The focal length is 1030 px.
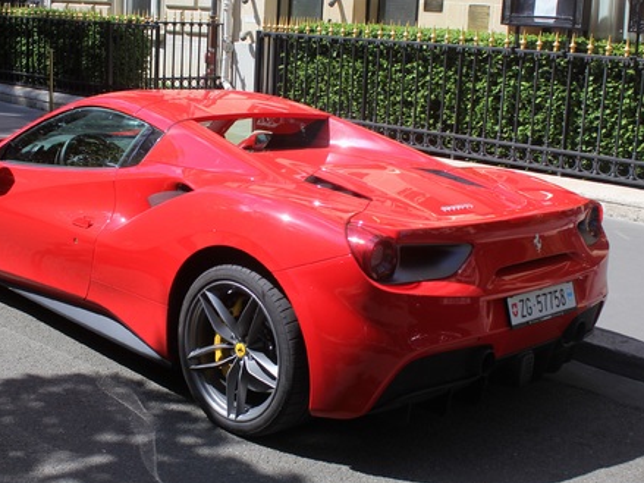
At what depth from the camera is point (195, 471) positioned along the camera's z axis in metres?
4.17

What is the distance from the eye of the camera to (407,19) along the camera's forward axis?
53.8 feet

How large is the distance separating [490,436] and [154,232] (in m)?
1.82

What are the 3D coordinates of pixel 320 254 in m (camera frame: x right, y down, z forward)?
(-0.01, 0.05, 4.07)

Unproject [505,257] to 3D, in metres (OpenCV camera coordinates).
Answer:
(0.77, 0.07, 4.36)

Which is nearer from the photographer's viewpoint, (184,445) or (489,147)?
(184,445)

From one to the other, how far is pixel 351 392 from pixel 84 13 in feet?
46.4

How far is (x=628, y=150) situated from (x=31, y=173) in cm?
638

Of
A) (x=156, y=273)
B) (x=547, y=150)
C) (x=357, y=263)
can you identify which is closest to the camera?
(x=357, y=263)

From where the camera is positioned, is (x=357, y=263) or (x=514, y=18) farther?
(x=514, y=18)

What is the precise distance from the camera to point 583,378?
565cm

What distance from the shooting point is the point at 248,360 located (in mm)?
4447

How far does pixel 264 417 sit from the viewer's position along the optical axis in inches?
171

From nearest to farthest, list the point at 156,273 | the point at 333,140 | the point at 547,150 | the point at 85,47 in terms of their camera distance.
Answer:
the point at 156,273, the point at 333,140, the point at 547,150, the point at 85,47

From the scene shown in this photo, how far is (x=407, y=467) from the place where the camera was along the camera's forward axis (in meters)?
4.37

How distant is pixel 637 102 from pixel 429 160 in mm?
4861

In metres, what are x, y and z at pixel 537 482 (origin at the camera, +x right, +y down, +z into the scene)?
(0.89, 1.00, 4.31)

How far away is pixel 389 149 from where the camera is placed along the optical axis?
18.9 ft

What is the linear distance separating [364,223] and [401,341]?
0.48 metres

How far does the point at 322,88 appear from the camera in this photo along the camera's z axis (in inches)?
505

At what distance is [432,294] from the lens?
13.3 feet

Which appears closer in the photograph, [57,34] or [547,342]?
[547,342]

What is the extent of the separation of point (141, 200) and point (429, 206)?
147 cm
